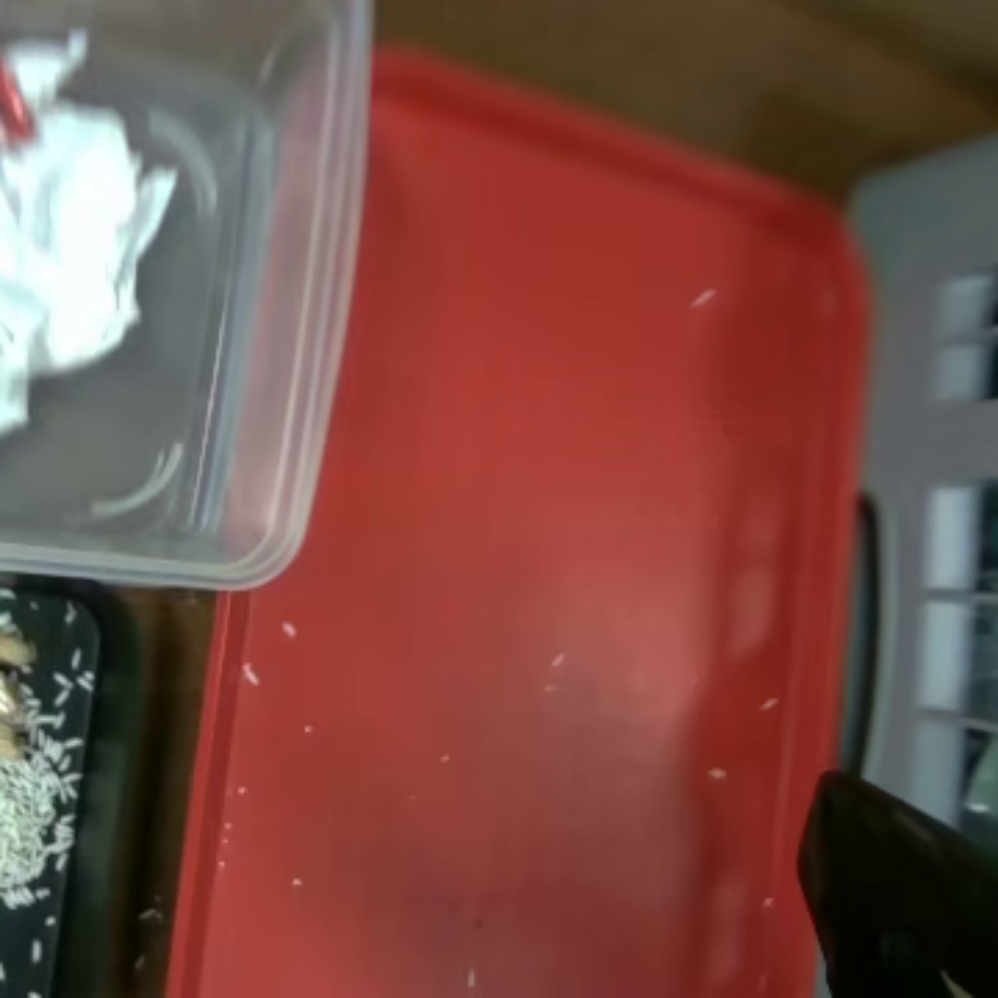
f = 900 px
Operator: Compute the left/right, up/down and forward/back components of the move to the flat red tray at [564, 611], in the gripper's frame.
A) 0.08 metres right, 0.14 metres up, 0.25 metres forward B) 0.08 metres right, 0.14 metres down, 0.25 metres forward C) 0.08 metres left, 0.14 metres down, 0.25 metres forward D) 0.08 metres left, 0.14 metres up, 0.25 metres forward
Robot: B) 0.08 metres right, 0.14 metres down, 0.25 metres forward
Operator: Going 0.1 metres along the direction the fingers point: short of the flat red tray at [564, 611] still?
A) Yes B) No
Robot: A) Yes
